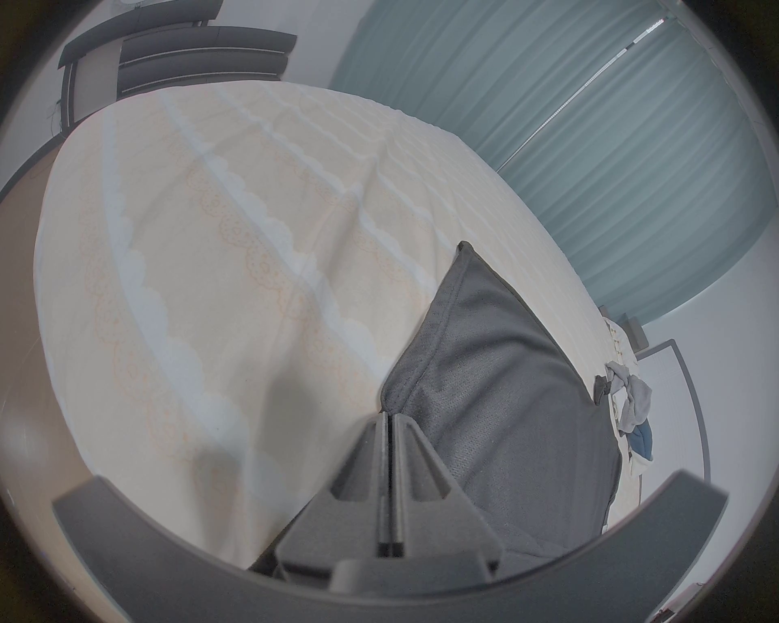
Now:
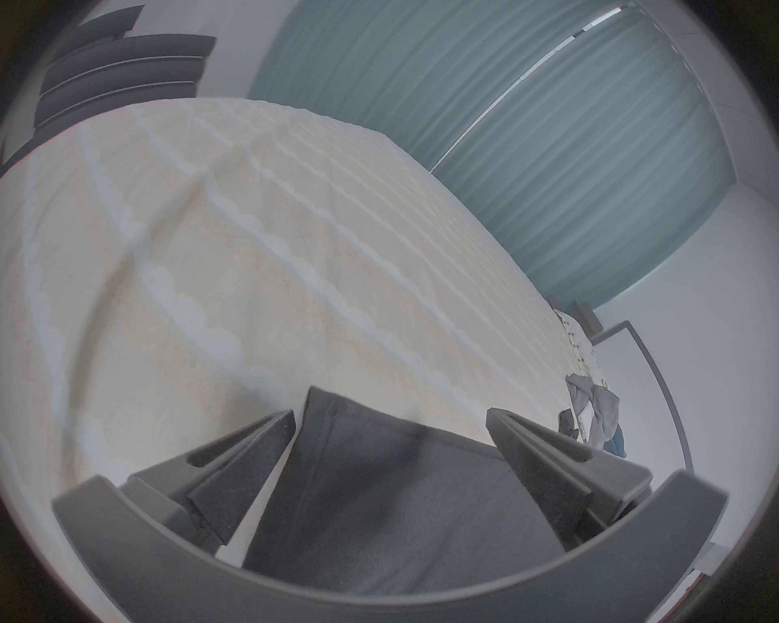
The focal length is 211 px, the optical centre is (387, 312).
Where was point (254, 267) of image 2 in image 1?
[425, 192]
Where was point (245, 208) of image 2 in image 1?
[409, 166]
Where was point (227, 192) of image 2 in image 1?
[396, 155]
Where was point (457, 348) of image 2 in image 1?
[522, 274]
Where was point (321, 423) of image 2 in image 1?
[468, 253]
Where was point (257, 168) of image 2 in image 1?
[402, 147]
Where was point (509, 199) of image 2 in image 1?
[569, 204]
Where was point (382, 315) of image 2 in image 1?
[482, 236]
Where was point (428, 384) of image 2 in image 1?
[507, 276]
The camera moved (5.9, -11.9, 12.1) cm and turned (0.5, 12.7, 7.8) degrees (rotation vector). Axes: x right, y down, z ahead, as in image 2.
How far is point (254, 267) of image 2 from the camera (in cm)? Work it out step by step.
Match in image 1: (425, 192)
Lens distortion: too large to triangulate
Depth: about 12.2 cm
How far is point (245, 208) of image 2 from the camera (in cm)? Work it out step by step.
Match in image 1: (409, 166)
Lens distortion: too large to triangulate
Depth: about 14.0 cm
